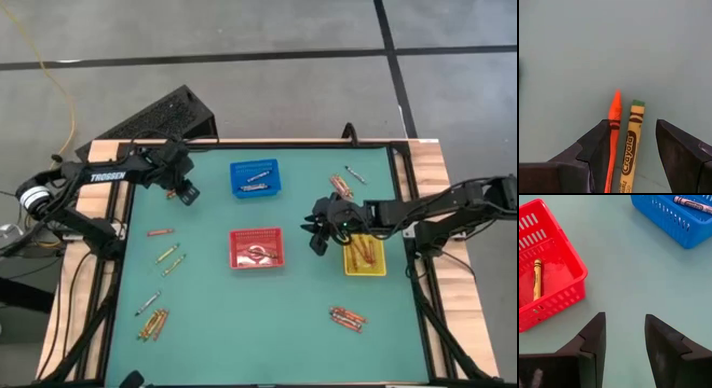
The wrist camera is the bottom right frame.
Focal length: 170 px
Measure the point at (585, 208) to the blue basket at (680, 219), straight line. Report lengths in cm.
17.0 cm.
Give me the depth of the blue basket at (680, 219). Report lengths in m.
0.211 m.
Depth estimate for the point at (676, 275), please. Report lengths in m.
0.220 m.
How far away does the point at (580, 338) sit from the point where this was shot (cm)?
7.3 cm.
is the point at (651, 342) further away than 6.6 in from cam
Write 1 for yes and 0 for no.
0
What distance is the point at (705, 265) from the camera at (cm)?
22.3 cm.
